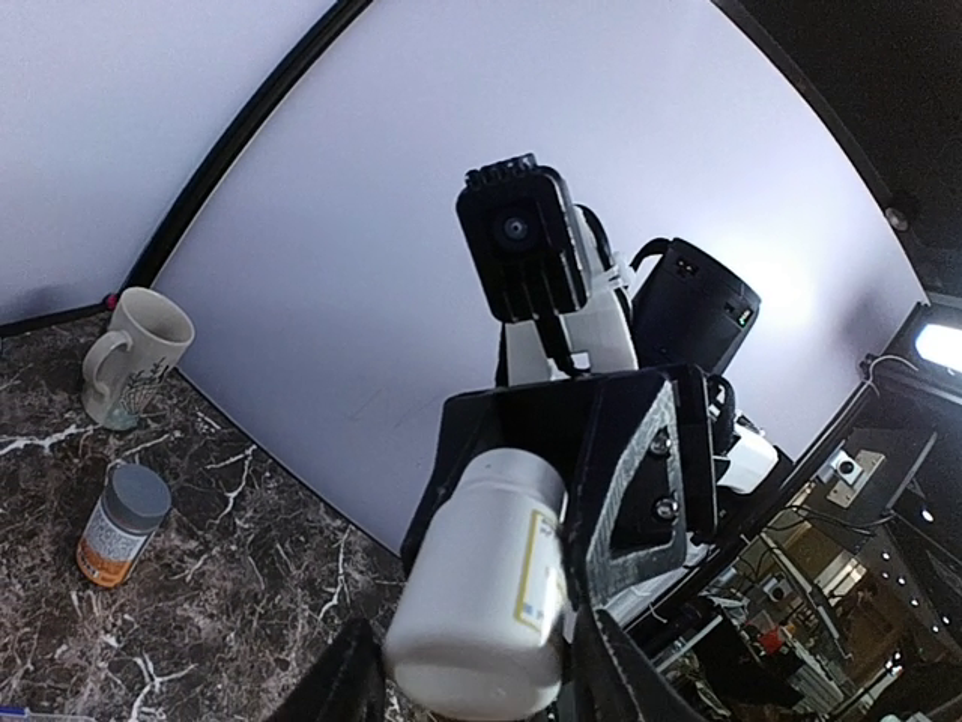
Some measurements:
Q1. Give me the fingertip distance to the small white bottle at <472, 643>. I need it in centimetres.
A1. Straight-line range from the fingertips to the small white bottle at <472, 643>: 1.7 cm.

